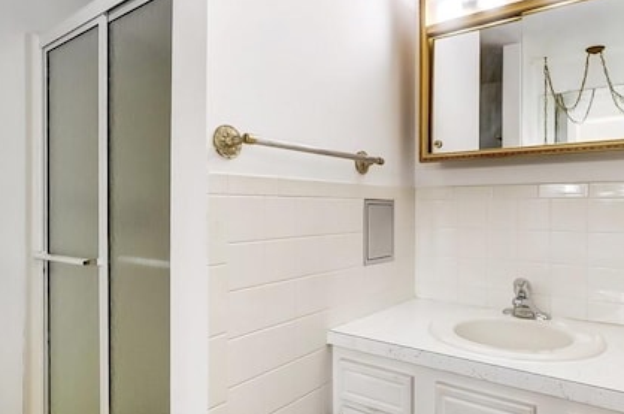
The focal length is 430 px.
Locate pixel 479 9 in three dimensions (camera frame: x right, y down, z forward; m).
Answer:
(0.63, -0.74, 1.50)

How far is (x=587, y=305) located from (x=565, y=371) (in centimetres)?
51

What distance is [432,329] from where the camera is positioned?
50.3 inches

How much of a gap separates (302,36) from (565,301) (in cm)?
123

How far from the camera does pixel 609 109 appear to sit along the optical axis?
48.3 inches

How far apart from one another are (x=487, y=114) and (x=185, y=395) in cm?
130

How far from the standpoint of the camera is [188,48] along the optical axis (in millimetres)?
1066

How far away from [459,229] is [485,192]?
19 cm

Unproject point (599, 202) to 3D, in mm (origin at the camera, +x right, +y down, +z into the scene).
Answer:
(959, -14, 1296)

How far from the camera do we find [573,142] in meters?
1.29

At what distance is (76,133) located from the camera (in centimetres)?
171

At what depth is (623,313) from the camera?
1.26 metres

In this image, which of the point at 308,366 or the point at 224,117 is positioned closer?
the point at 224,117

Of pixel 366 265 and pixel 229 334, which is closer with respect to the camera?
pixel 229 334

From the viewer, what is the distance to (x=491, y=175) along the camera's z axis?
154 cm

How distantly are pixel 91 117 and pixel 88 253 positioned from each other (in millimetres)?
480

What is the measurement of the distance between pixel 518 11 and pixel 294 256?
1152 millimetres

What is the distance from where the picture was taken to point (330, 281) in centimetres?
137

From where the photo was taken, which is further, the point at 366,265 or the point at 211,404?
the point at 366,265

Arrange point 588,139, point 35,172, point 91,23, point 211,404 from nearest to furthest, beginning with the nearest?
1. point 211,404
2. point 588,139
3. point 91,23
4. point 35,172

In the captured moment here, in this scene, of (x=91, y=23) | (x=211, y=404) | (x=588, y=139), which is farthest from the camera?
(x=91, y=23)

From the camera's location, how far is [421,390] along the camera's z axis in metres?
1.15

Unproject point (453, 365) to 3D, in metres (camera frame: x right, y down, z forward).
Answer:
(0.37, 0.41, 1.08)
